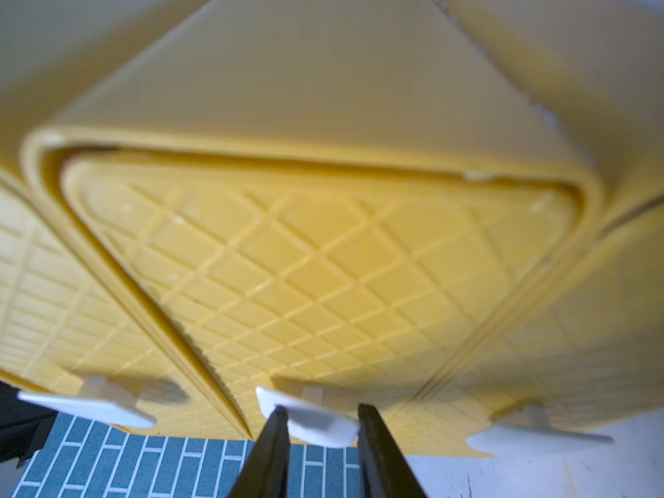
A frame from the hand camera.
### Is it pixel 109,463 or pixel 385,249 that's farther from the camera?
Pixel 109,463.

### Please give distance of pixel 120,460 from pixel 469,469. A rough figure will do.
66 cm.

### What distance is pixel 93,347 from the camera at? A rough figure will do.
7 cm.

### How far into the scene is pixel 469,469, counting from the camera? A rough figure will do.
20 cm.

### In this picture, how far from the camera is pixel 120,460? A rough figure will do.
52 cm.

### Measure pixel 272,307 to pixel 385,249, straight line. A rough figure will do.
3 cm.

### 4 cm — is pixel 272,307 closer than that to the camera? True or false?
False.

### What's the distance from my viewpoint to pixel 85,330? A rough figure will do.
7 cm.

